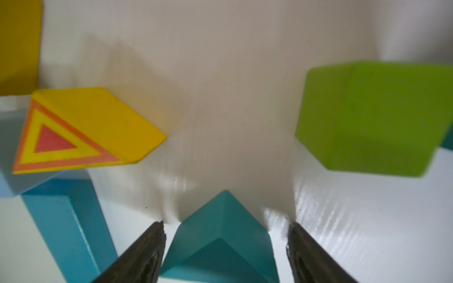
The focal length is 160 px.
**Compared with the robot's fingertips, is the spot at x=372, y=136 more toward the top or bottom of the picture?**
Top.

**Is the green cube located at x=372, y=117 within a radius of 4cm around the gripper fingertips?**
No.

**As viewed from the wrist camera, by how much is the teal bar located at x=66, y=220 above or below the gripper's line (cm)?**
1.1cm up.

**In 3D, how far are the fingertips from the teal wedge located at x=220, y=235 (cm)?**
3.2cm.

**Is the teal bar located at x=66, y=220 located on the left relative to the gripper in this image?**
Yes.

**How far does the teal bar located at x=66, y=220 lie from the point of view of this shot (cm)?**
8.8cm.

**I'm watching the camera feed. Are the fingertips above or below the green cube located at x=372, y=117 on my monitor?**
Below.

